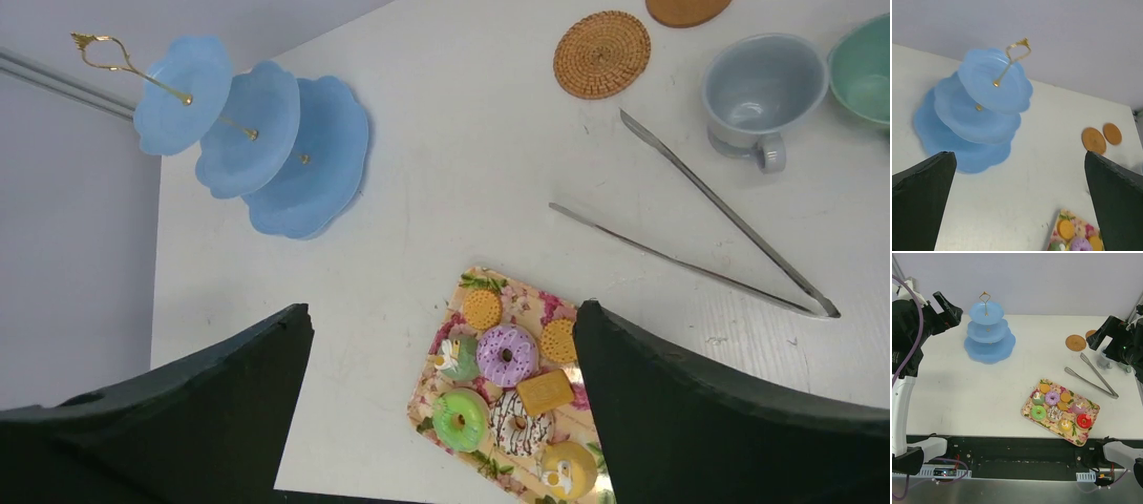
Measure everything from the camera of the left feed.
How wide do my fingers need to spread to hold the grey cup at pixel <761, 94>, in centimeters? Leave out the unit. 8.9
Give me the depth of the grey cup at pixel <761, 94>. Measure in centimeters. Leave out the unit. 41.7
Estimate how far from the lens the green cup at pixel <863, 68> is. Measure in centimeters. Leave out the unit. 40.2
